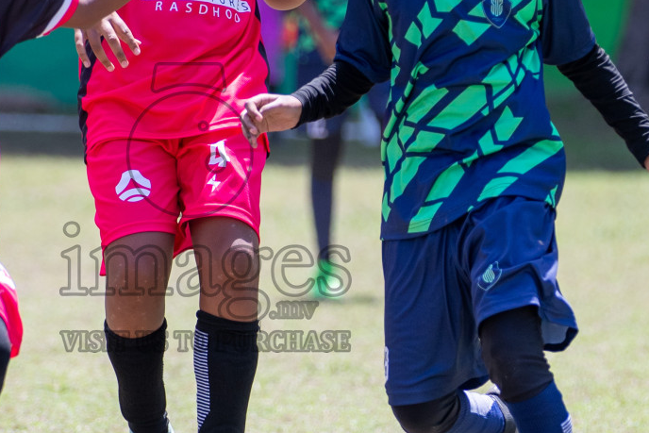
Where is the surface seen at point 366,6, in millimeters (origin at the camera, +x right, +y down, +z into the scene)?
(110, -550, 7634)

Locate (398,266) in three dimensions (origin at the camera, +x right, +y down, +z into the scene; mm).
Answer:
(185, 125, 7319)

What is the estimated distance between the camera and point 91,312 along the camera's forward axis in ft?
46.5

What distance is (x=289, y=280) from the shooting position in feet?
50.9

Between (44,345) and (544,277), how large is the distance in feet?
20.0

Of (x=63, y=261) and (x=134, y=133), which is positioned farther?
(x=63, y=261)

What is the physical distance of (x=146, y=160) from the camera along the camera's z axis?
777 cm

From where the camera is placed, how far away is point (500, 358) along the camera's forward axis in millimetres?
6903

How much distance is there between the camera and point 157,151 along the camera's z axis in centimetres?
781

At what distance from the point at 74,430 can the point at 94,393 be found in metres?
1.12

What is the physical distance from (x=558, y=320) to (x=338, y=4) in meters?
9.25

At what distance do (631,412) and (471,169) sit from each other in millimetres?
3800

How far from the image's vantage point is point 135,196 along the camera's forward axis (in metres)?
7.71

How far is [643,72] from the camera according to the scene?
31662 millimetres

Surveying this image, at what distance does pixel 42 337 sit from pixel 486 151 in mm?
6191

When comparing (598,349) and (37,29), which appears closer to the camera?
(37,29)

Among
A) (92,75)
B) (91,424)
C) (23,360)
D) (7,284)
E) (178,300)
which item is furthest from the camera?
(178,300)

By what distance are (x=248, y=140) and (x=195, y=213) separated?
0.29 meters

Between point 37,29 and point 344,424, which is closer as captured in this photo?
point 37,29

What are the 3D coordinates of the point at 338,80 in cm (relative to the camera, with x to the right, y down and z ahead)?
(4, -36, 766)

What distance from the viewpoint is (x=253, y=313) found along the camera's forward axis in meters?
7.90

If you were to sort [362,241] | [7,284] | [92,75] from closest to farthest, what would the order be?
[7,284] → [92,75] → [362,241]

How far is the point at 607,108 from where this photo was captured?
7535 mm
